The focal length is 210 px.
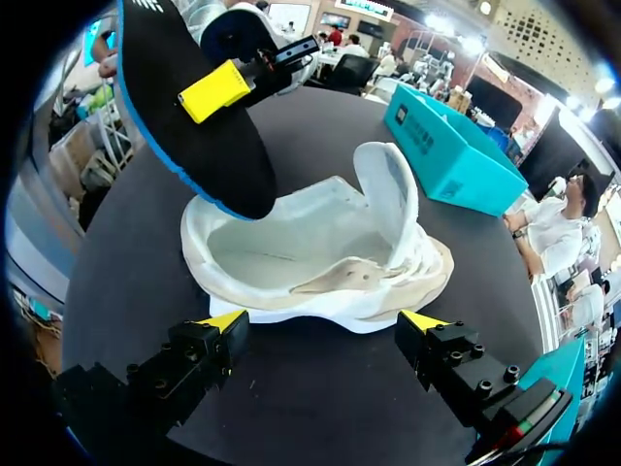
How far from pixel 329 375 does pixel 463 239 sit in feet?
1.092

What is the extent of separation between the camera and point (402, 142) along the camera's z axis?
453mm

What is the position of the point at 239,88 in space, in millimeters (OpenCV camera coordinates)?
(-48, -85, 86)

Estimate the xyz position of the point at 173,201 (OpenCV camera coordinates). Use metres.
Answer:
(-0.226, -0.056, 0.242)

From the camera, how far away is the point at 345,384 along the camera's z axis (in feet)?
0.554

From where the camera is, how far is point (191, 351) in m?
0.056

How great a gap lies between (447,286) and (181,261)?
0.363 meters

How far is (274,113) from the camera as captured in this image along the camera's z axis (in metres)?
0.444

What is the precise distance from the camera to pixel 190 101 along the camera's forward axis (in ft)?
0.220

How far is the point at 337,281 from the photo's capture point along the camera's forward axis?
0.123m

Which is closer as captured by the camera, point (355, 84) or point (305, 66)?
point (305, 66)

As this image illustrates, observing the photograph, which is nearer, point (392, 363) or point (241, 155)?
point (241, 155)

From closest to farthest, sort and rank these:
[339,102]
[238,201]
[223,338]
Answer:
1. [223,338]
2. [238,201]
3. [339,102]

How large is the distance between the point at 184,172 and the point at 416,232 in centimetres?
18.7

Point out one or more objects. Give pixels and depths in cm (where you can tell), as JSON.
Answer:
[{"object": "insole", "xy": [160, 92]}, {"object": "shoe", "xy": [320, 256], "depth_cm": 18.3}]

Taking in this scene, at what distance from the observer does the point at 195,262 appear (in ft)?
0.369

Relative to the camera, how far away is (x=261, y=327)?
0.611 feet

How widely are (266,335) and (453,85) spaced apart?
18.393ft
